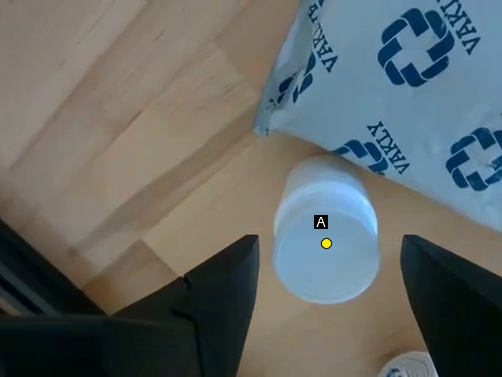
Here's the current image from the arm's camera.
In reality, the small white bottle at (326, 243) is 34 millimeters wide.
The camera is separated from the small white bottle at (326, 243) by 110 millimeters.
